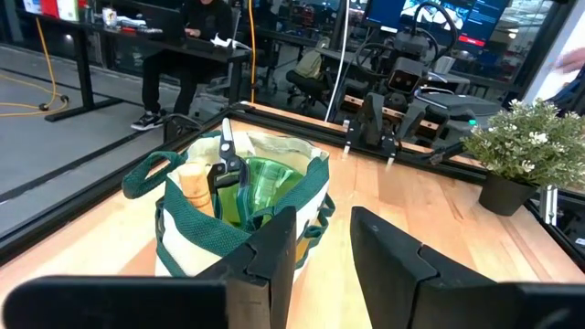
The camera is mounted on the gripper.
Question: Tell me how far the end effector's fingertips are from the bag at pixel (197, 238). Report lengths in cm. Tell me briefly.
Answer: The bag at pixel (197, 238) is 9.3 centimeters away.

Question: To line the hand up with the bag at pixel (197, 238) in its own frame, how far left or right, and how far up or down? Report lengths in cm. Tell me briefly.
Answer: You'd move 6.7 centimeters left and 4.1 centimeters down.

